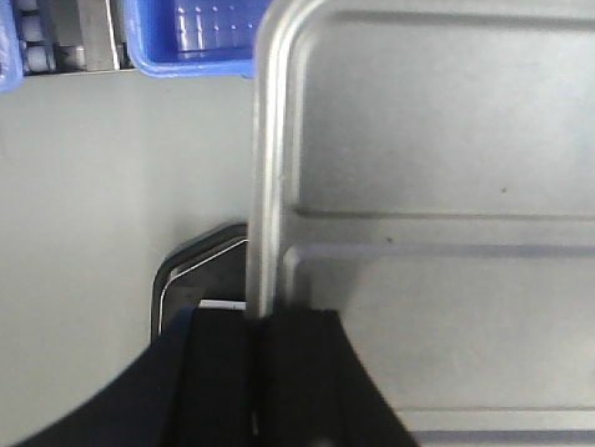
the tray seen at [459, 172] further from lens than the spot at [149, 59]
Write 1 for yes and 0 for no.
0

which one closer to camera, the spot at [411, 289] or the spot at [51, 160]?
the spot at [411, 289]

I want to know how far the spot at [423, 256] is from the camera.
12.9cm

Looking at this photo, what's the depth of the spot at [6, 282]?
96.3cm

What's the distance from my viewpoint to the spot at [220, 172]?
101.4cm

